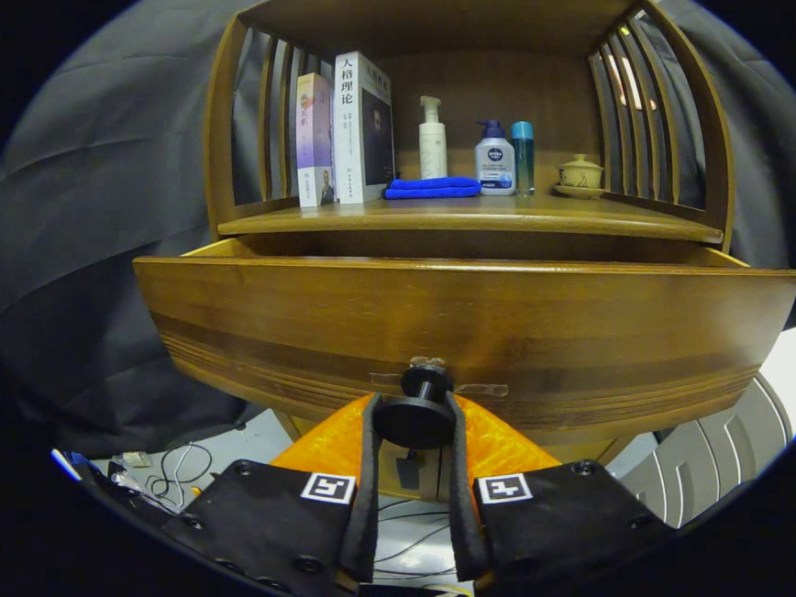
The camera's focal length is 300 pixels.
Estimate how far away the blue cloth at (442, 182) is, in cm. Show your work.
Actual size: about 12.6 cm
Opposite edges: (389, 184), (478, 181)
Size in the image = sqrt((478 - 389)^2 + (184 - 181)^2) = 89 px
Depth = focal length * actual size / size in the image = 300 * 12.6 / 89 = 42.5 cm
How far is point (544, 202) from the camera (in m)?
0.333
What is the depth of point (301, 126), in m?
0.345
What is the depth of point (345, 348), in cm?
15.7
